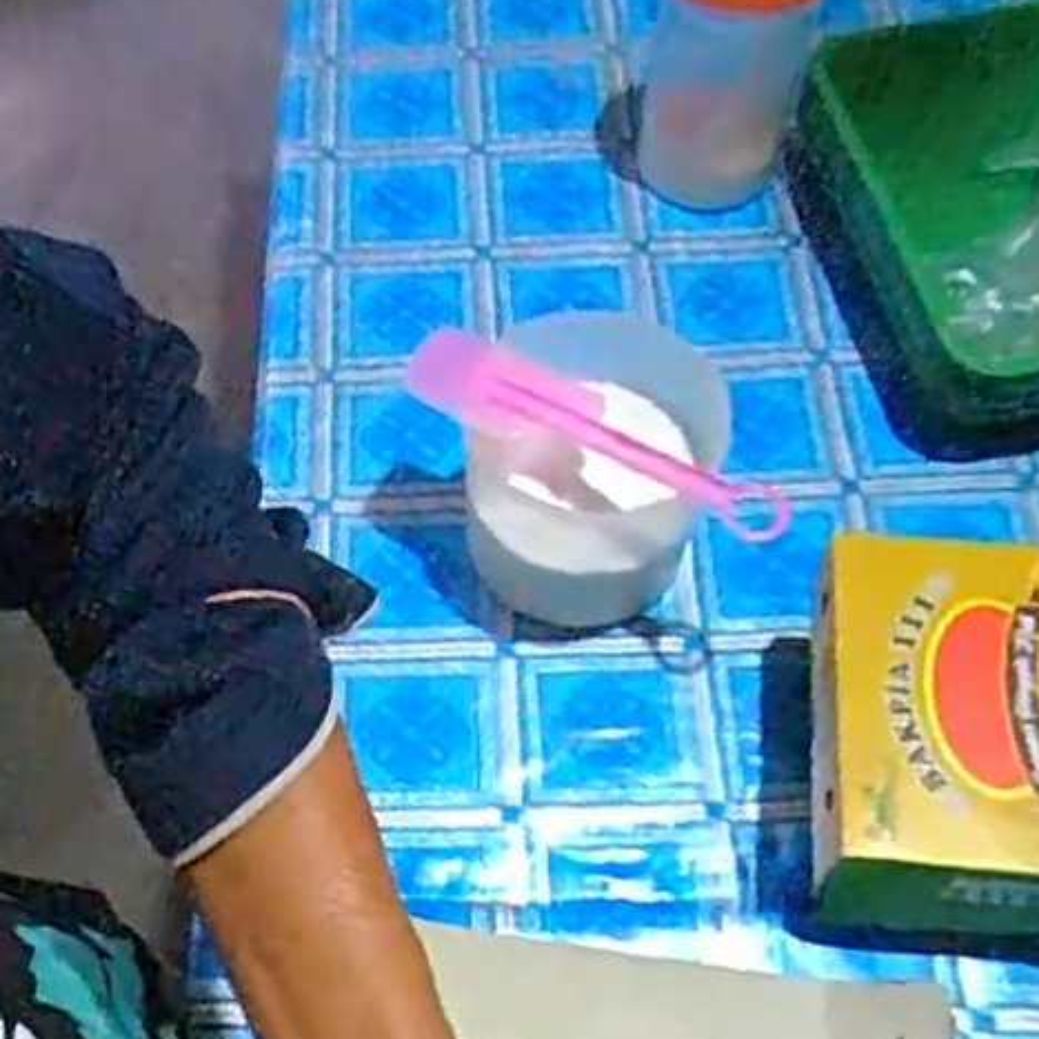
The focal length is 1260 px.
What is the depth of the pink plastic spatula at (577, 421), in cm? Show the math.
Edges: (412, 354), (783, 527)
True size ~ 19.4 cm
Apparent size = sqrt((783 - 412)**2 + (527 - 354)**2) = 409 px
Distance from the camera = focal length * true size / apparent size = 1260 * 19.4 / 409 = 59.8 cm
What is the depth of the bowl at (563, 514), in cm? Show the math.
Edges: (593, 312), (593, 630)
True size ~ 16.6 cm
Apparent size = 630 - 312 = 318 px
Distance from the camera = focal length * true size / apparent size = 1260 * 16.6 / 318 = 65.8 cm
